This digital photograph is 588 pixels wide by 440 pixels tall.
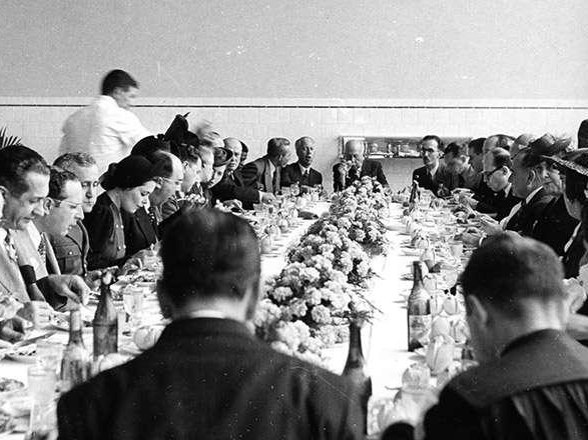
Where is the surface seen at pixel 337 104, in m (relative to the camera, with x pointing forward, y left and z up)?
(11.19, -0.50, 1.34)

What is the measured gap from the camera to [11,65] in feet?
37.2

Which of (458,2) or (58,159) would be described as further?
(458,2)

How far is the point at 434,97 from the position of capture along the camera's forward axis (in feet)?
36.4

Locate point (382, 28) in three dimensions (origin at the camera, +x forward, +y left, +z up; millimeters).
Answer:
(11040, -1010, 2197)

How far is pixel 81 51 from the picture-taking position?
36.9 feet

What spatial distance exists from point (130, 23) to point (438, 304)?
8839mm

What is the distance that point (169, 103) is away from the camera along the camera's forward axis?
11.3m

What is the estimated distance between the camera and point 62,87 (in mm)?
11310

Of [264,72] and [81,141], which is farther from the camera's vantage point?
[264,72]

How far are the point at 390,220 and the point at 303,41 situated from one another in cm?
443

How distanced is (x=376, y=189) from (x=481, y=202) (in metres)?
1.37

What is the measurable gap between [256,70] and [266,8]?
0.72m

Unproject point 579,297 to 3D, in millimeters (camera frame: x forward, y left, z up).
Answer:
(3152, -939, -255)

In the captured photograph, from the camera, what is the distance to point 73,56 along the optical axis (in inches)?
443

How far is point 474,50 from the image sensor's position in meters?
11.0

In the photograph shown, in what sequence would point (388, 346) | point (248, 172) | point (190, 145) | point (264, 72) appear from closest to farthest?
point (388, 346) < point (190, 145) < point (248, 172) < point (264, 72)

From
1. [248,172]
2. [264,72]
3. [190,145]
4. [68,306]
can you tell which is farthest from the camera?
[264,72]

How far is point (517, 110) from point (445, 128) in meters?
0.84

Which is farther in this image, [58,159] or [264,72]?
[264,72]

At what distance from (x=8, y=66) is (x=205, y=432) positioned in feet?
34.6

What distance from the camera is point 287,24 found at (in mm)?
11123

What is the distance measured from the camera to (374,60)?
436 inches
